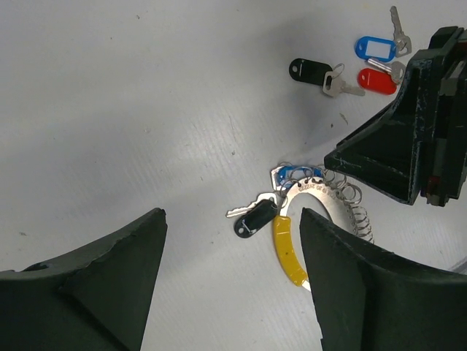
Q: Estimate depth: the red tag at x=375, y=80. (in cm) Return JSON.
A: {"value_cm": 30.5}
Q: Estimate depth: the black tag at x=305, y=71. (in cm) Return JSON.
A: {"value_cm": 28.5}
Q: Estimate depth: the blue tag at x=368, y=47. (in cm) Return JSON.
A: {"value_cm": 29.9}
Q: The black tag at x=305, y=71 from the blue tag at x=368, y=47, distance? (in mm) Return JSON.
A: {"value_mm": 79}
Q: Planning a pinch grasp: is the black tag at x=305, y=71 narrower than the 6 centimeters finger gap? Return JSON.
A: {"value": true}
